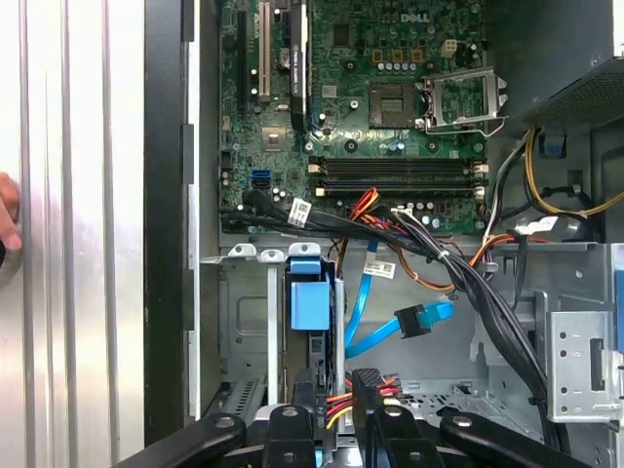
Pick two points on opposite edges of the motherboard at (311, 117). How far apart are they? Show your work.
True size ≈ 23.4 cm
Edges: (220, 117), (475, 117)
Size in pixels = 475 − 220 = 255 px
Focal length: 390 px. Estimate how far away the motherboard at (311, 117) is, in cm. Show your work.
Depth = focal length × true size ÷ size in pixels = 390 × 23.4 ÷ 255 = 35.8 cm
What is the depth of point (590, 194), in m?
0.37
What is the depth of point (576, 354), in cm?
21.1
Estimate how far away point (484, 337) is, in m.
0.31
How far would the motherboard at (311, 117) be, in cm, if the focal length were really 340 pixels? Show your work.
Depth = focal length × true size ÷ size in pixels = 340 × 23.4 ÷ 255 = 31.2 cm
